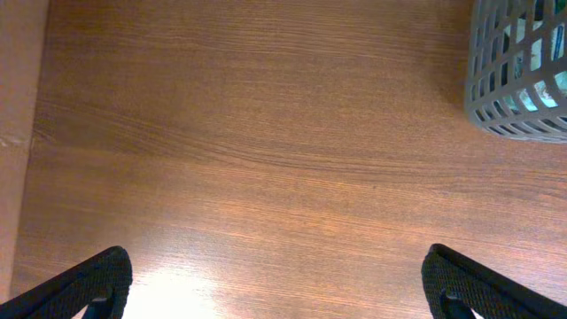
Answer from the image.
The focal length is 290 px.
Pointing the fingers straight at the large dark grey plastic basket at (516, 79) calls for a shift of 199 millimetres to the right and 27 millimetres up.
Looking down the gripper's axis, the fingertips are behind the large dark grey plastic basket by 179 millimetres.
